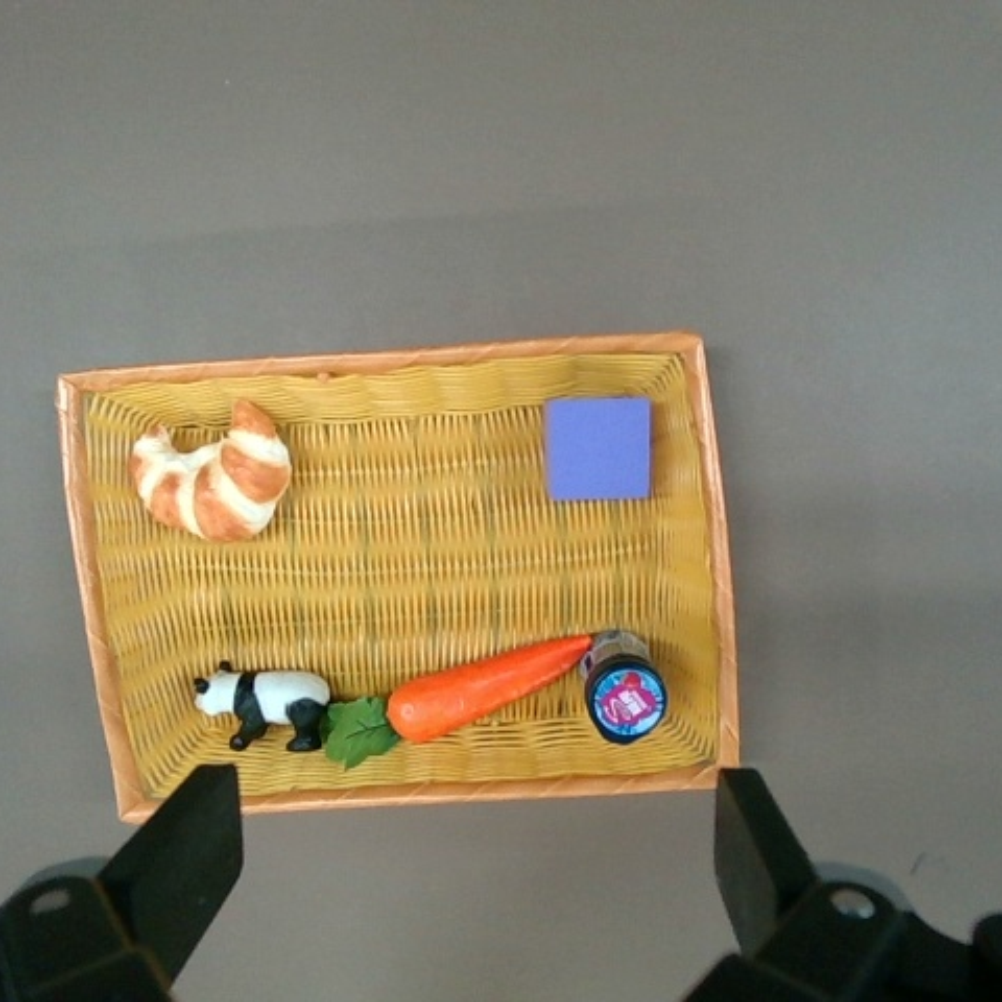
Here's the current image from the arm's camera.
> Along whichever side is longest, how long is the orange-yellow tray located at (719, 541) (mm)? No need to be exact.
397 millimetres
> Is the orange-yellow tray located at (719, 541) more than 200 millimetres in width? (yes/no)
yes
